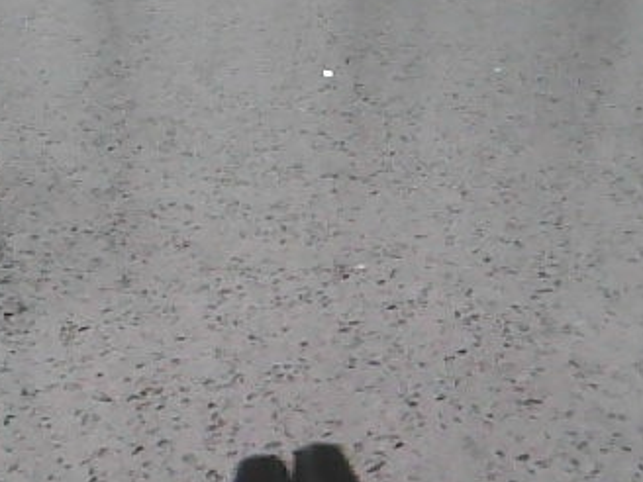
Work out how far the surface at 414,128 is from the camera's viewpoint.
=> It's 36.7 cm away.
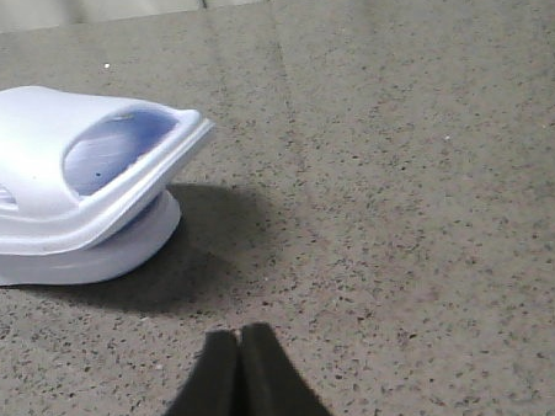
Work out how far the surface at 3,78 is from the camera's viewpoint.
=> It's 61.4 cm away.
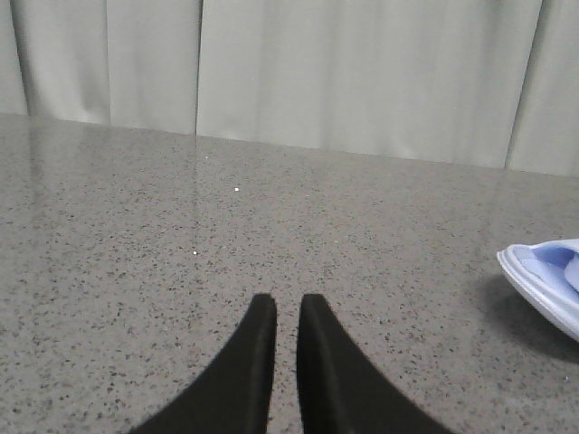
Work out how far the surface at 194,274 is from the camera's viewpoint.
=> It's 30.5 cm away.
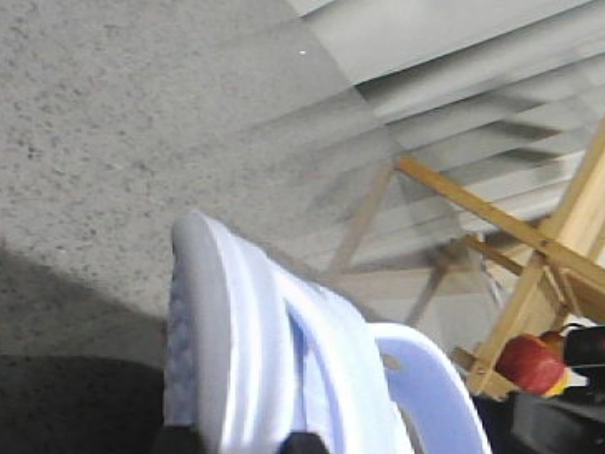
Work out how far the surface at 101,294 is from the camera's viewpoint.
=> It's 29.1 cm away.
